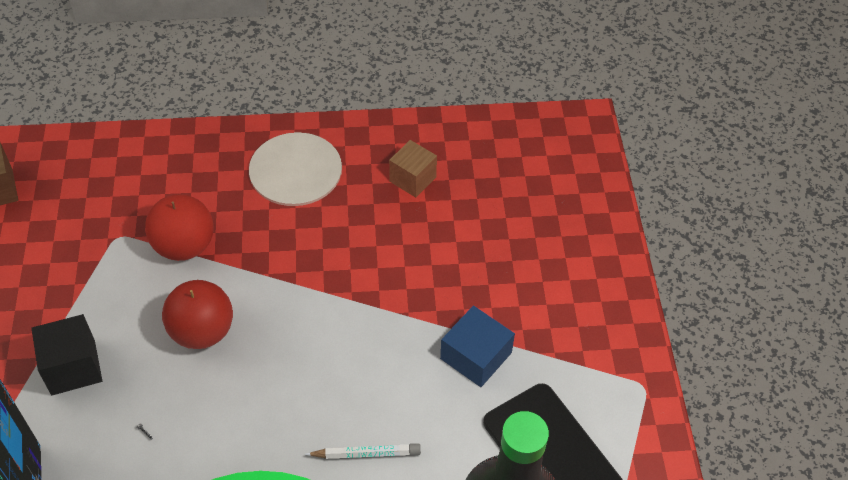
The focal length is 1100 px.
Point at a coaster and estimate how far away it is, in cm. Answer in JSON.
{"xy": [295, 169], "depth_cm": 123.8}
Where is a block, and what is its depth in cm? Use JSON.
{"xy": [477, 346], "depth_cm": 106.7}
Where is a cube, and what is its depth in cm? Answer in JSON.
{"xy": [412, 168], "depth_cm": 119.8}
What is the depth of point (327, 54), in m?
2.660
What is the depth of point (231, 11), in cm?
271.0
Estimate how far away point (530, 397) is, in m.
1.069
